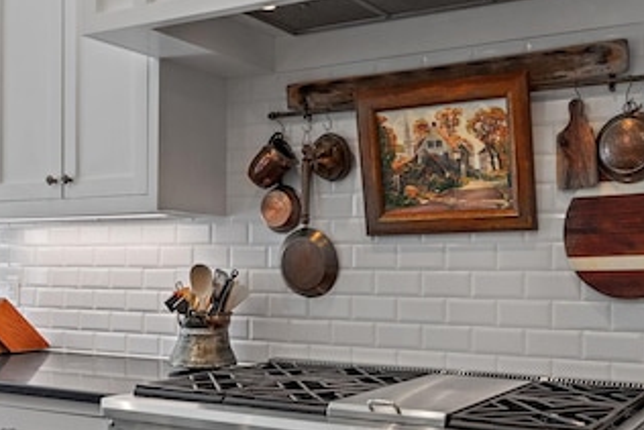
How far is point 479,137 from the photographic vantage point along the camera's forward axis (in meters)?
2.41

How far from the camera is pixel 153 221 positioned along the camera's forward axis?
3080mm

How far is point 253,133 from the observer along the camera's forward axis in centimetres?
290

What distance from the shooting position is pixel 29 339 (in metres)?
3.27

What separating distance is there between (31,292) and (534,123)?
6.86 feet

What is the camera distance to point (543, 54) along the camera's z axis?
232 centimetres

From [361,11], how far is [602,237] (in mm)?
954

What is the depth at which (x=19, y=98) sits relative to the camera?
3022 millimetres

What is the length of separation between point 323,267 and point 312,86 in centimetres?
58

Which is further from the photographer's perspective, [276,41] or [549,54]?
[276,41]

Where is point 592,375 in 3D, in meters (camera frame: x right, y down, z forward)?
(0.72, 0.43, 2.23)

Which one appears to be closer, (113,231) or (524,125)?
(524,125)

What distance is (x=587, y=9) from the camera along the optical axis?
7.47 feet

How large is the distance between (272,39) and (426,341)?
1.10m

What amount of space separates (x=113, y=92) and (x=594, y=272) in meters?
1.60

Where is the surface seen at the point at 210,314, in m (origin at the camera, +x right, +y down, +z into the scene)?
(-0.34, 0.31, 2.66)

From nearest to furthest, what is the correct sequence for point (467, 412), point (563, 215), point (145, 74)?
1. point (467, 412)
2. point (563, 215)
3. point (145, 74)

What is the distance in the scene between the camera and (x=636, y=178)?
85.3 inches

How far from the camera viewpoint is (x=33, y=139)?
2.98m

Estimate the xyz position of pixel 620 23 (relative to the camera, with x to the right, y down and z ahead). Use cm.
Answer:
(79, -50, 223)

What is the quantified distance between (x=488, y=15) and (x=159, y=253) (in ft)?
4.64

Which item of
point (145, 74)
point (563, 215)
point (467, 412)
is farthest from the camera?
point (145, 74)

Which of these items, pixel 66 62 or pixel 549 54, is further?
pixel 66 62
